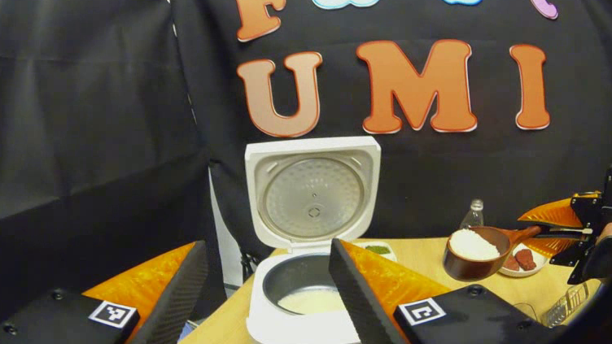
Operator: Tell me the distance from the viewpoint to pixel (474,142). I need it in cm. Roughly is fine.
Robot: 69
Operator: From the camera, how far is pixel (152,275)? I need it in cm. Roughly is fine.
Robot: 10
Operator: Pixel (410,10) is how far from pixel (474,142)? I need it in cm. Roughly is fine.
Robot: 51
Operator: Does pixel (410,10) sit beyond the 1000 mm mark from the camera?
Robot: no
